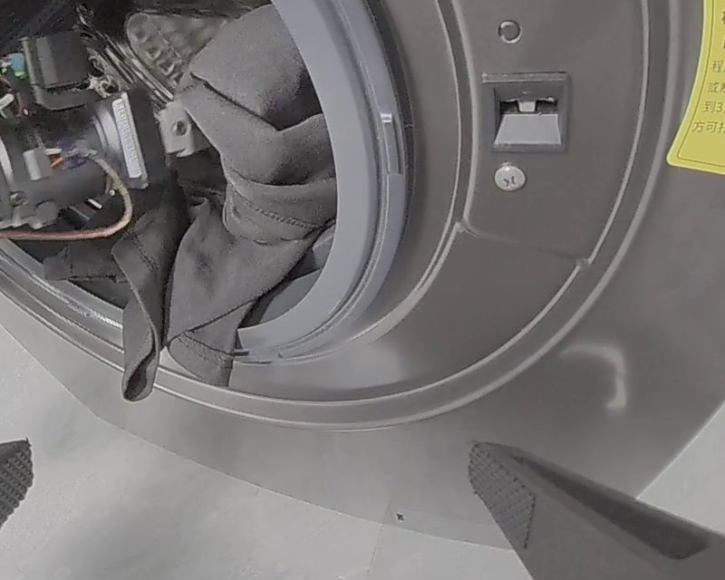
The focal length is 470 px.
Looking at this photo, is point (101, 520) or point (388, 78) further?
point (101, 520)

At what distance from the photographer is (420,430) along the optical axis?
10.95 inches

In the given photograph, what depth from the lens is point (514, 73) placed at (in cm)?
11.1

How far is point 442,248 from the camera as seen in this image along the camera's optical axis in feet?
0.542

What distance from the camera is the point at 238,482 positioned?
54.3 cm

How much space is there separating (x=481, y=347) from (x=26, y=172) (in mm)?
220

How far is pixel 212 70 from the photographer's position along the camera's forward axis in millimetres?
193

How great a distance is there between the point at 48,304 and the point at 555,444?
1.214 ft

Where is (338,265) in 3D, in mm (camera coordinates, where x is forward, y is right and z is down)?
(185, -9, -10)

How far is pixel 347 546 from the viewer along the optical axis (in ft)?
1.589

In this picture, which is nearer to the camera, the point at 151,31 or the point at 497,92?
the point at 497,92

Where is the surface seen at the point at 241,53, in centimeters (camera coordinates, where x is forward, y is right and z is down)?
(19.2, -5.2, -10.8)

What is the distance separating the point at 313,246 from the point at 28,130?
6.39 inches

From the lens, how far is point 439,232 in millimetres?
159

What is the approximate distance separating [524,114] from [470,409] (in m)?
0.159

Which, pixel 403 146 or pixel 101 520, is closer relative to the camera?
pixel 403 146

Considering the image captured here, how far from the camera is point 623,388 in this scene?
0.193 meters

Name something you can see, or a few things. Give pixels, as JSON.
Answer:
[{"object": "dark garment", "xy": [254, 228]}]
